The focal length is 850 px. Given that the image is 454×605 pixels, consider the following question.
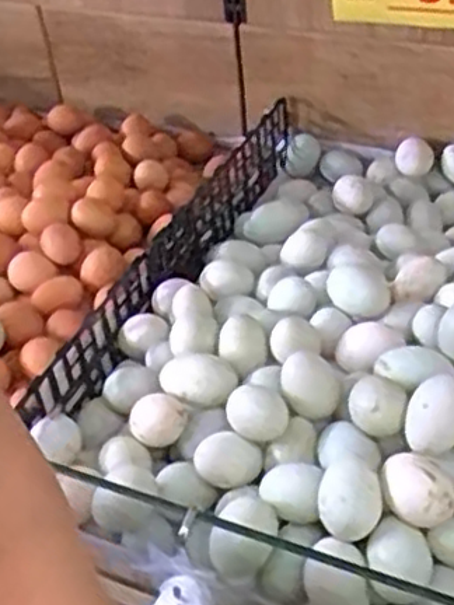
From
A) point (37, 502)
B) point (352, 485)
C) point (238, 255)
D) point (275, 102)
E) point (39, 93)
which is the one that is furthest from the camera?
point (39, 93)

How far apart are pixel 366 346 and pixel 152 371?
194 mm

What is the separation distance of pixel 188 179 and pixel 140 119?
0.429 feet

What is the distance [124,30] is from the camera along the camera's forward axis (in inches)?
42.41

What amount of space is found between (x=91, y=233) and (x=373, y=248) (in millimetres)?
302

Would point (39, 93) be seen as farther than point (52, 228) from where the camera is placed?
Yes

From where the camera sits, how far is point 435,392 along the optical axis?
2.003 ft

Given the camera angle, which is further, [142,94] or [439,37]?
[142,94]

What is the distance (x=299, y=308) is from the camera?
793mm

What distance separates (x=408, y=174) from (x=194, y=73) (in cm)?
30.6

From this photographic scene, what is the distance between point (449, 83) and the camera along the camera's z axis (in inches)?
38.39

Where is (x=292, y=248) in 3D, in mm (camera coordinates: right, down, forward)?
(69, -57, 894)

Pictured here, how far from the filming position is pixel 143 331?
2.609 feet

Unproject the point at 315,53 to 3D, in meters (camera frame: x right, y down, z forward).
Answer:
(0.106, -0.298, 1.008)

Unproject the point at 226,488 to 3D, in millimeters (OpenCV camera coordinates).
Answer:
(-1, 148, 677)

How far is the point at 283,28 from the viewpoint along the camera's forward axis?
0.998 m

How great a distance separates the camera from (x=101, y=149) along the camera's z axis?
1054mm

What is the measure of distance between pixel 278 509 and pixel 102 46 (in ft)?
2.318

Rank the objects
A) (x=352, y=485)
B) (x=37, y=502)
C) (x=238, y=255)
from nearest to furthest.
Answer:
(x=37, y=502) < (x=352, y=485) < (x=238, y=255)

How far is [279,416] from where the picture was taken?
2.186 feet

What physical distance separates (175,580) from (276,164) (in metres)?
0.624

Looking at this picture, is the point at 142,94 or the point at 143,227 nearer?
the point at 143,227

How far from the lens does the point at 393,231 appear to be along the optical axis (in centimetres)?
92.0
